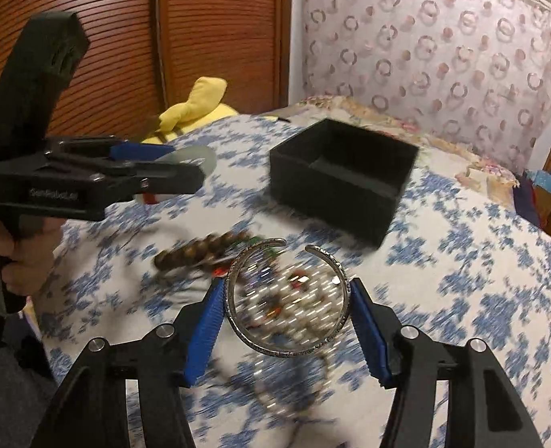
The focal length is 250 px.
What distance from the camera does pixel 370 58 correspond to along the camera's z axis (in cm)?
161.3

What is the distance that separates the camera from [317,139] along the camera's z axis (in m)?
0.300

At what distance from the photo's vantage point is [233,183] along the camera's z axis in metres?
0.294

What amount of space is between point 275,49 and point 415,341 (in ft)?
4.782

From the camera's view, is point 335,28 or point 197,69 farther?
point 335,28

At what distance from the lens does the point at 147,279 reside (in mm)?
194

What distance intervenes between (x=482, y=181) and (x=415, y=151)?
3.203 ft

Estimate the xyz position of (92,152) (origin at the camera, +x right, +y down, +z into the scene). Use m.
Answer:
(-0.141, -0.054, 0.145)

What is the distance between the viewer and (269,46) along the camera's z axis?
1.075 m

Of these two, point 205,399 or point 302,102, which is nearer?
point 205,399

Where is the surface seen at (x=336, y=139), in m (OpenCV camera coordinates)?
(0.079, -0.111, 0.306)

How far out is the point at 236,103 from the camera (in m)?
1.108

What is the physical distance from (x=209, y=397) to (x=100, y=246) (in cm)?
19.5

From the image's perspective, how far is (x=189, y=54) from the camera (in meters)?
0.758

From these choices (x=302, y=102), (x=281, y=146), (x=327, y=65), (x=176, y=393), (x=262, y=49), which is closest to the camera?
(x=176, y=393)

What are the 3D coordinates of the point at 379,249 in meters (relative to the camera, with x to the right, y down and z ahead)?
(0.095, 0.024, 0.213)

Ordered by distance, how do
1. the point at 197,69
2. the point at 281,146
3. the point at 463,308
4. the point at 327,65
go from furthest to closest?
1. the point at 327,65
2. the point at 197,69
3. the point at 281,146
4. the point at 463,308

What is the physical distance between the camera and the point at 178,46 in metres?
0.699

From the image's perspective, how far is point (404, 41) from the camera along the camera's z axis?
4.447 ft

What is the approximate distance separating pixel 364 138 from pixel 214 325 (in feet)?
0.903

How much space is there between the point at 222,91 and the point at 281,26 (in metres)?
0.782

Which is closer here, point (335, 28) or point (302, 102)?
point (302, 102)

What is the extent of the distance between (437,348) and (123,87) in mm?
981
